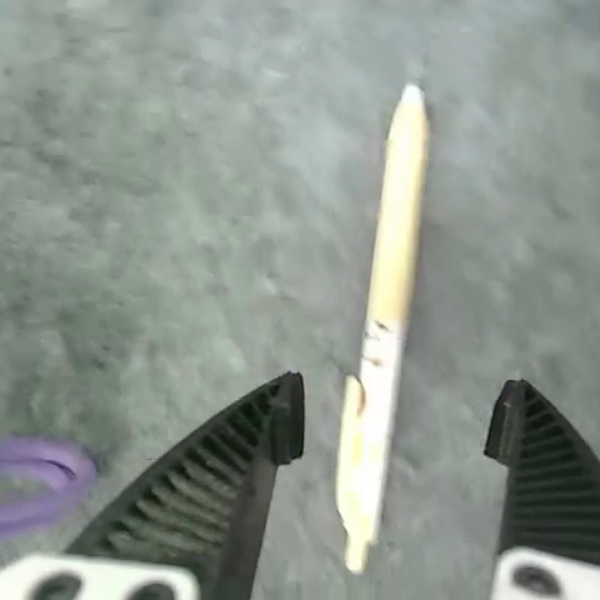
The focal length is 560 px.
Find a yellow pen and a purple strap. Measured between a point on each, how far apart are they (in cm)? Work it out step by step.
Yellow pen: pixel (380, 326), depth ≈ 16.8 cm
Purple strap: pixel (11, 488), depth ≈ 17.8 cm
Gap across the image ≈ 12.6 cm
Depth gap = 17.8 - 16.8 = 1.0 cm
Distance = √(gap across the image² + depth gap²) = √(12.6² + 1.0²) = 12.6 cm
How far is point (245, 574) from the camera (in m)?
0.089
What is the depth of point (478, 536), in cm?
18.0
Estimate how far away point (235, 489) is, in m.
0.094
